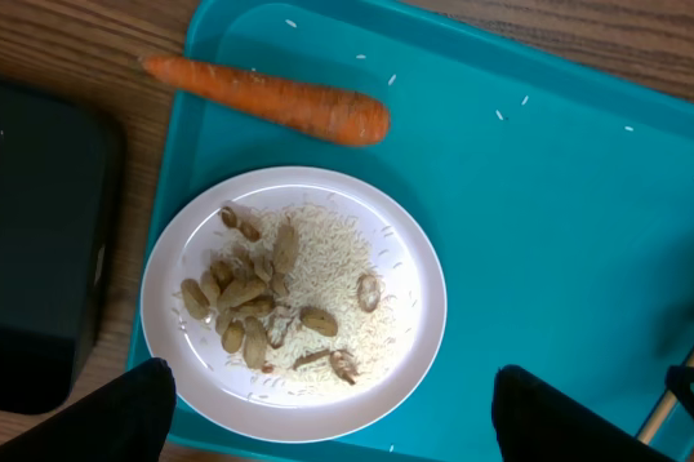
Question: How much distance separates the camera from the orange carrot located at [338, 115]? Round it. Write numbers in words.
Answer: Nine inches

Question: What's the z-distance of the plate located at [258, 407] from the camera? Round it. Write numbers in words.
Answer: Eleven inches

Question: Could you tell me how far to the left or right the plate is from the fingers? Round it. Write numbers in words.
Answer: Left two inches

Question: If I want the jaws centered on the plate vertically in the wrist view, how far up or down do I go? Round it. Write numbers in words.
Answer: Down six inches

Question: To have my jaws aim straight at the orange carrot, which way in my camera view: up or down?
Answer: Up

